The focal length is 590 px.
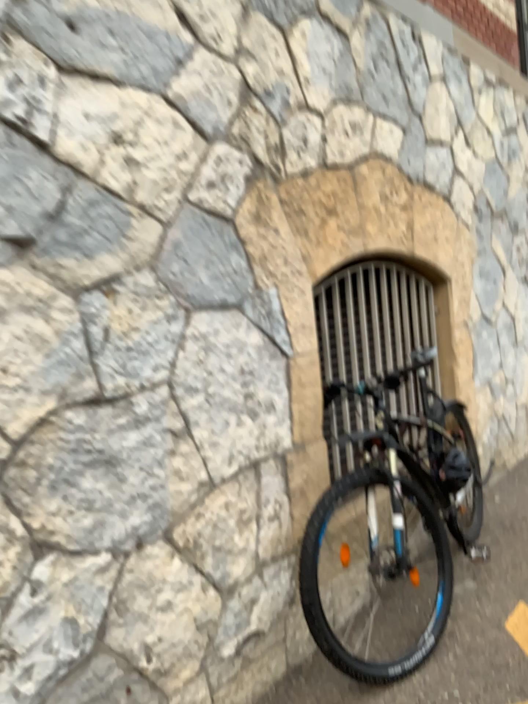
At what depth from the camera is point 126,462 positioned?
5.41ft

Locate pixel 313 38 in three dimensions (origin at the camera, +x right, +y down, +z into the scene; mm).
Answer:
(206, -1240, 2395)

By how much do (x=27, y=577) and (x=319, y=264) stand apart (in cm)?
153

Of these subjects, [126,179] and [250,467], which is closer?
[126,179]

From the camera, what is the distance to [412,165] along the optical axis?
3049 mm

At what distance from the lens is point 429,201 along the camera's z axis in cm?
319

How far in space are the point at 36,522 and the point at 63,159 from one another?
3.00 ft

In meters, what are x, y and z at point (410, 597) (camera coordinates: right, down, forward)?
(0.63, 1.08, 2.51)

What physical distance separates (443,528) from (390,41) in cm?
230

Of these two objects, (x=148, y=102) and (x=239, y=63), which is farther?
(x=239, y=63)

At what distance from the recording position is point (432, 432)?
2.77 meters

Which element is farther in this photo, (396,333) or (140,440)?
(396,333)

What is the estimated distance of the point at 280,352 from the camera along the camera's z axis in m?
2.17

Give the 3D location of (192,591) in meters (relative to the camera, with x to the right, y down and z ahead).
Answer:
(-0.22, 0.76, 1.81)

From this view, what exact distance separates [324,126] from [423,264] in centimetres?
106

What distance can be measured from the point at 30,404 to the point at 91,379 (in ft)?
0.60

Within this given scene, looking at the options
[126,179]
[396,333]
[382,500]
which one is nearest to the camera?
[126,179]

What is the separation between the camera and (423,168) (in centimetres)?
314

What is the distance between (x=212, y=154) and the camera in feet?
6.34

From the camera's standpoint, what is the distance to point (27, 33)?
1.47 meters

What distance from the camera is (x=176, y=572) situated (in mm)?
1762

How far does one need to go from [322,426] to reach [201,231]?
35.1 inches

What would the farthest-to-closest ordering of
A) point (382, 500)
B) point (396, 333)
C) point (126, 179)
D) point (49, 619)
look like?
point (396, 333) → point (382, 500) → point (126, 179) → point (49, 619)
